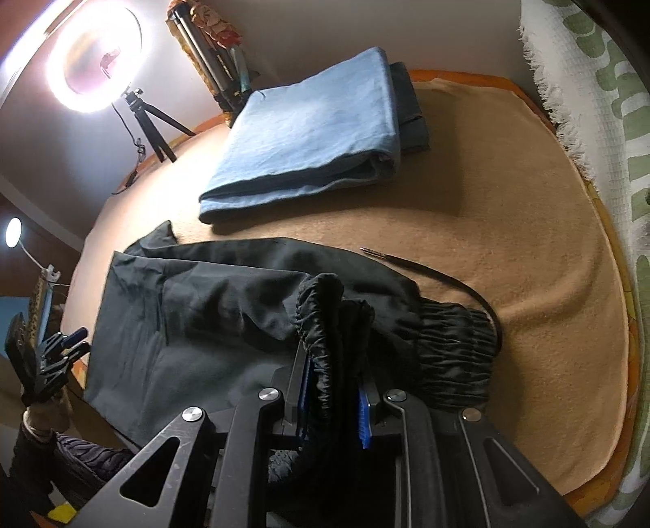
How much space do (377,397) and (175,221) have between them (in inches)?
14.07

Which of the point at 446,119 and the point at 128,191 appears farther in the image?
the point at 128,191

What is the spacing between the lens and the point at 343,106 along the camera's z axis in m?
0.232

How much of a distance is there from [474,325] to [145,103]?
2.163 ft

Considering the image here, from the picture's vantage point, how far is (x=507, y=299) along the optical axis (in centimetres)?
14.8

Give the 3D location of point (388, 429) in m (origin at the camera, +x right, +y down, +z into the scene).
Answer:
(0.019, 0.046, 0.065)

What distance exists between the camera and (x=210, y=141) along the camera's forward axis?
394 millimetres

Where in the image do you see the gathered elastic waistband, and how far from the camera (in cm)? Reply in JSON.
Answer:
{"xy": [455, 349], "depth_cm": 12.1}

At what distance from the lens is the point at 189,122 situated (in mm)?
469

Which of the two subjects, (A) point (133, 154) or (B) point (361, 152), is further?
(A) point (133, 154)

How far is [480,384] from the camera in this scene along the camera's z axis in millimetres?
113

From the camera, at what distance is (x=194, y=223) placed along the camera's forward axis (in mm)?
289

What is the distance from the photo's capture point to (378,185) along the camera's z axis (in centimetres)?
22.4

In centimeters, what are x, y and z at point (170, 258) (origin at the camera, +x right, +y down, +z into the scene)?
(-16.6, -2.2, 23.2)

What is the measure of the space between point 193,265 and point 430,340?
0.671 feet

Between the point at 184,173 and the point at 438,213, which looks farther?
the point at 184,173

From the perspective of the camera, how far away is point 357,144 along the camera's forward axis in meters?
0.187

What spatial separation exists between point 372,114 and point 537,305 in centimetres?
21.9

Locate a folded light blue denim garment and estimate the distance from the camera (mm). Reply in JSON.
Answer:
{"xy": [309, 134], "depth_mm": 238}

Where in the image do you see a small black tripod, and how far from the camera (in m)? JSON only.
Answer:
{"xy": [150, 130], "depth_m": 0.373}

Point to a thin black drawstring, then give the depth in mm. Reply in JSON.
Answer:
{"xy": [447, 280], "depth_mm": 170}
